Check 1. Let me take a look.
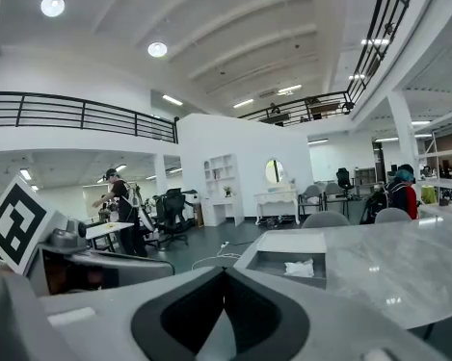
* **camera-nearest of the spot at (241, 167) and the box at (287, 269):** The box at (287, 269).
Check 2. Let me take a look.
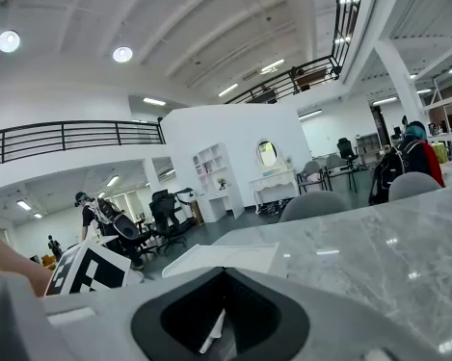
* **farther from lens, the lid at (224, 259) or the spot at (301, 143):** The spot at (301, 143).
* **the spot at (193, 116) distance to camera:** 13.0ft.
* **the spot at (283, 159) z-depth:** 9.9ft.
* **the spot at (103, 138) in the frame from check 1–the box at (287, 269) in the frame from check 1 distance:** 14.7ft.
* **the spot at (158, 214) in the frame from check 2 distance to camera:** 8.0ft.
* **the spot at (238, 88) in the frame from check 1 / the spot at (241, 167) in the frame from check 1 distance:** 14.6ft.
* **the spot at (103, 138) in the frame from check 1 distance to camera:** 10.1ft.
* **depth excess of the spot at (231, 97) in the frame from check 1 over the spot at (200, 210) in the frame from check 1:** 7.8ft.
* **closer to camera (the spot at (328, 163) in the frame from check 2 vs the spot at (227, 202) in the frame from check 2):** The spot at (328, 163) in the frame from check 2.
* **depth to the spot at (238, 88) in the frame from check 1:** 20.0ft.
